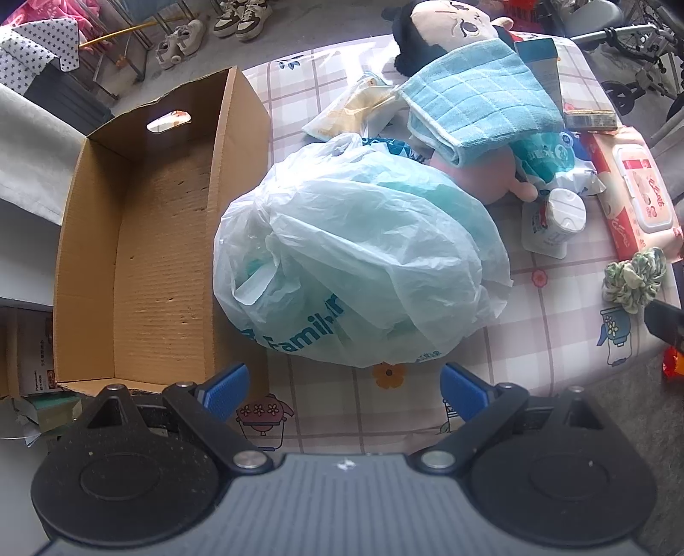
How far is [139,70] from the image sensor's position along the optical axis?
3.612ft

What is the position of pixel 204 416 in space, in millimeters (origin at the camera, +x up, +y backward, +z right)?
(-34, -79, -38)

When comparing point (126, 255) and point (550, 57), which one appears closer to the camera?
point (550, 57)

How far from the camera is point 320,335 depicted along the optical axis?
240 millimetres

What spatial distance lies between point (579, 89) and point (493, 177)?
312 millimetres

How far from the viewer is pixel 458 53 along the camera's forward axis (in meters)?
0.26

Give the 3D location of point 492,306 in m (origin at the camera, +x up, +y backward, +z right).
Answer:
(-0.011, -0.253, 0.127)

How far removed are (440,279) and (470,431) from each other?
0.457 ft

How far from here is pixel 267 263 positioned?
224 millimetres

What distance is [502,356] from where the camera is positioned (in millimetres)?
309

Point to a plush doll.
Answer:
(449, 25)

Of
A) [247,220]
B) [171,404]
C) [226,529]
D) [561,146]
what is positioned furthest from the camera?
[561,146]

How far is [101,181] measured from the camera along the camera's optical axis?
36.9cm

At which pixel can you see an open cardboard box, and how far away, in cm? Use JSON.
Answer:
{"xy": [141, 239], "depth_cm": 40.4}

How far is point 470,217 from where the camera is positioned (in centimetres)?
20.6

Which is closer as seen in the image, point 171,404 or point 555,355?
point 171,404

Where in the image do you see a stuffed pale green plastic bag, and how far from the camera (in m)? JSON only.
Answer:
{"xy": [359, 256], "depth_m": 0.193}

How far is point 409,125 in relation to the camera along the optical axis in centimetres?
30.4

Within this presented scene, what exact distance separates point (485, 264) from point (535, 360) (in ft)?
0.52

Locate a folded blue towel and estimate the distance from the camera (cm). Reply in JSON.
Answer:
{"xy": [483, 99], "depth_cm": 23.9}

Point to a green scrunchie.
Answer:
(632, 278)

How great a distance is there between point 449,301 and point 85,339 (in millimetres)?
452
